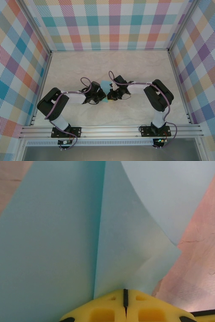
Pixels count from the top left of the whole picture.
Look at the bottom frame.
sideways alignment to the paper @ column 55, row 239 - left 0.026m
